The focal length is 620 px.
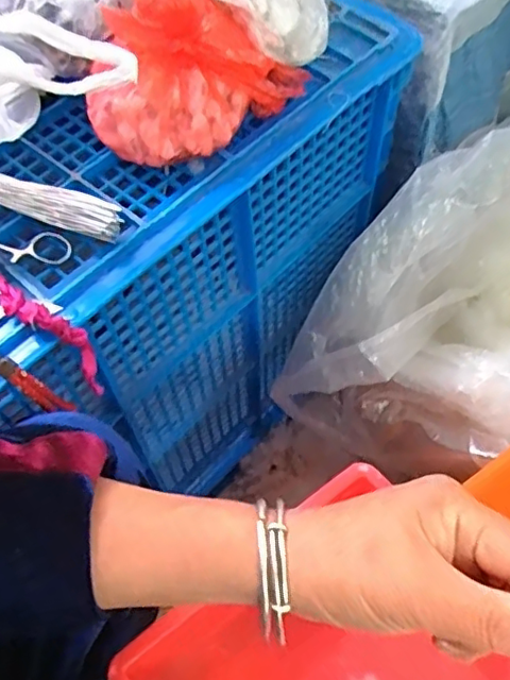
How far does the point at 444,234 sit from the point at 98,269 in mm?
332

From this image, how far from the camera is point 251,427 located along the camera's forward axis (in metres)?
0.89

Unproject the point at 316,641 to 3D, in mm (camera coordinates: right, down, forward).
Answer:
(49, 240, 482)

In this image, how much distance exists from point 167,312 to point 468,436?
1.072ft

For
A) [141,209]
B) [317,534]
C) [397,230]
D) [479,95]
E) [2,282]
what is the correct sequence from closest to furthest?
[317,534], [2,282], [141,209], [397,230], [479,95]

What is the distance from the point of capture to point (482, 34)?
2.100 ft

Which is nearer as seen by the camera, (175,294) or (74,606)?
(74,606)

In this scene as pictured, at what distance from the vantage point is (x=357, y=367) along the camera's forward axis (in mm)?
600

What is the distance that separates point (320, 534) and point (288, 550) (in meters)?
0.02

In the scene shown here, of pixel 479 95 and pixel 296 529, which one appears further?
pixel 479 95

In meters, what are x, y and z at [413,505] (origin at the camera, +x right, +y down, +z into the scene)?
(0.068, 0.071, 0.265)

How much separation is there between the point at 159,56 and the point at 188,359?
26.7 cm

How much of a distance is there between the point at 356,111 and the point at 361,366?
9.24 inches

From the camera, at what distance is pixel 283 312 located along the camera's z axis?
2.425 ft

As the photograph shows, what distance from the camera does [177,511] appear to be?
295 mm

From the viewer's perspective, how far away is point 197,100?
47.3 centimetres

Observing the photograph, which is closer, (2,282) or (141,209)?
(2,282)

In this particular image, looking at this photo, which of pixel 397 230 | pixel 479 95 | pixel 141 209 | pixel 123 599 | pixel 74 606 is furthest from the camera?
pixel 479 95

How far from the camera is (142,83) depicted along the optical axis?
0.47m

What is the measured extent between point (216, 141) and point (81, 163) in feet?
0.42

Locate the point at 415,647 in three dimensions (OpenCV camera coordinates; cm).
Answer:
(12.2, 23.3, 46.0)

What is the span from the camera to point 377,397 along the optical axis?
63.7 centimetres

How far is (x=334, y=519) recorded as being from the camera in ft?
0.89
